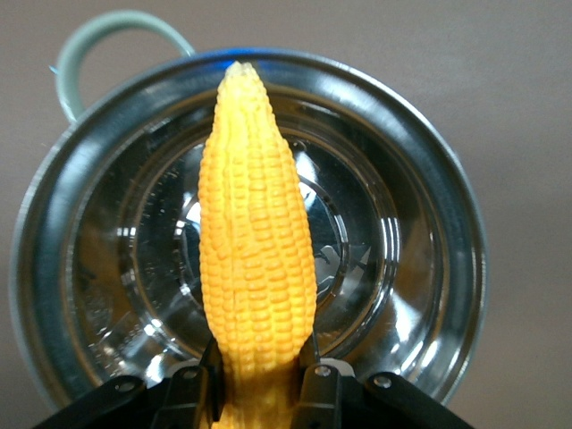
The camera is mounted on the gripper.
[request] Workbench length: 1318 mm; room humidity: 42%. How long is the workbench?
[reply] 1318 mm
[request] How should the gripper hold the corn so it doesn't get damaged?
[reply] Firmly but gently, without crushing the kernels.
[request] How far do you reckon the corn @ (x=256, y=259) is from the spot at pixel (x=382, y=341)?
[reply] approx 12.7cm
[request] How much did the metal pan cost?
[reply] Can't tell from the photo.
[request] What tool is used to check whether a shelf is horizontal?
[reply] A spirit level.
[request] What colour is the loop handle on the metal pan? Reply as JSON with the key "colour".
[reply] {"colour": "pale green"}
